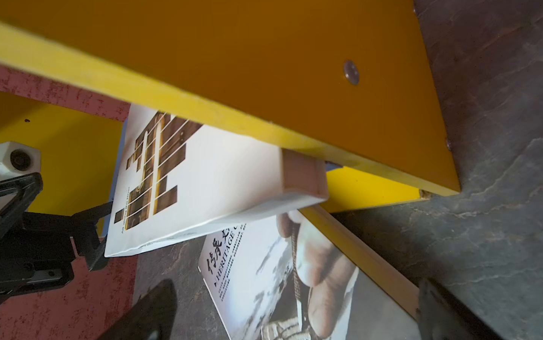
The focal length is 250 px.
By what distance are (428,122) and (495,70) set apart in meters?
0.07

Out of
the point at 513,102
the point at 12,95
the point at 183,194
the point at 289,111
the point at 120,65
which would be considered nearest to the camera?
the point at 120,65

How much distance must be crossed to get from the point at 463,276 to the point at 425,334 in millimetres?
123

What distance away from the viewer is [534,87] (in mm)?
155

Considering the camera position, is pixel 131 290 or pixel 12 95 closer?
pixel 12 95

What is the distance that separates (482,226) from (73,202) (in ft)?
1.80

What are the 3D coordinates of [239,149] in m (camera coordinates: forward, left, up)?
(0.106, 0.013, 0.008)

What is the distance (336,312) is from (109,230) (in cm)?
23.6

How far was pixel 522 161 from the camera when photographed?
0.16m

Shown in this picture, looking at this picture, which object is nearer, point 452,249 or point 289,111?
point 289,111

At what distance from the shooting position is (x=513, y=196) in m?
0.16

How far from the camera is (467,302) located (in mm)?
172

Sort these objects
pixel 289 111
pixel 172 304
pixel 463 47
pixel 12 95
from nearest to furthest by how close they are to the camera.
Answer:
pixel 289 111, pixel 172 304, pixel 463 47, pixel 12 95

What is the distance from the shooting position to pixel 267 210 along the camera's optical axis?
0.353ft

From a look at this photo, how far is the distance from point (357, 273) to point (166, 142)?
16.1cm

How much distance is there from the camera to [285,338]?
0.24 metres

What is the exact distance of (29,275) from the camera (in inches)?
9.84

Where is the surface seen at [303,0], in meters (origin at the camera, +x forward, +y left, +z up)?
(0.095, -0.013, 0.062)

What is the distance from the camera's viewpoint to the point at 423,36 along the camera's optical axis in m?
0.22

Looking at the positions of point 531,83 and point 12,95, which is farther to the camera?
point 12,95

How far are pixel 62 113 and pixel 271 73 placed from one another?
0.53m

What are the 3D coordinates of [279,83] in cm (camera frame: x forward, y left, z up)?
(7.6, -0.3, 2.5)

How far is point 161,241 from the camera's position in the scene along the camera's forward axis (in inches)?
6.79
